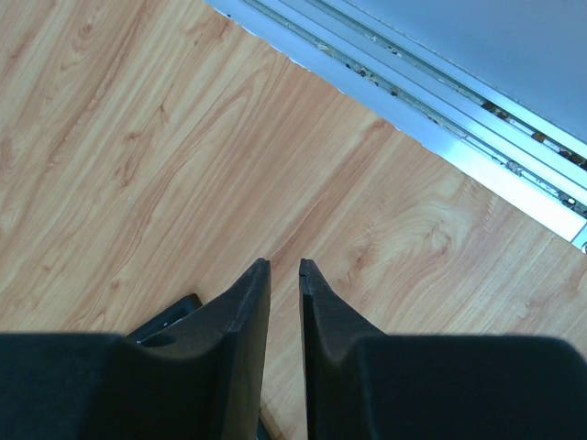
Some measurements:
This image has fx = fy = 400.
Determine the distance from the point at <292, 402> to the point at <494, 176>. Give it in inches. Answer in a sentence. A straight line from the point at <292, 402> to the point at <494, 176> would be 9.4 inches long.
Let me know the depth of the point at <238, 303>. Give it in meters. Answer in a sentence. The distance from the camera to the point at <238, 303> is 0.098 meters.
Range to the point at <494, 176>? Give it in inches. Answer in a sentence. The z-distance from the camera to the point at <494, 176> is 11.6 inches.
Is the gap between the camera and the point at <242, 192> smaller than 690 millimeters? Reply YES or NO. YES
